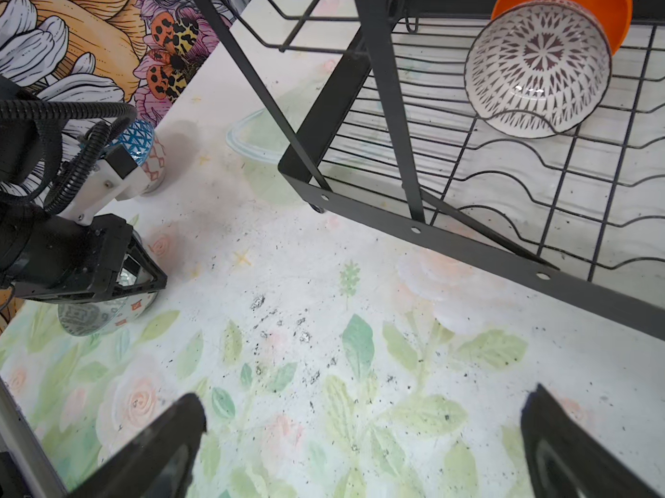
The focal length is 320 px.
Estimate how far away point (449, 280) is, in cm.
29.7
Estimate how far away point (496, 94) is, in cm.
32.4
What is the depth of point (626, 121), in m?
0.284
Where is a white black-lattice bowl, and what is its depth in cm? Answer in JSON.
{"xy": [538, 61], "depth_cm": 30.3}
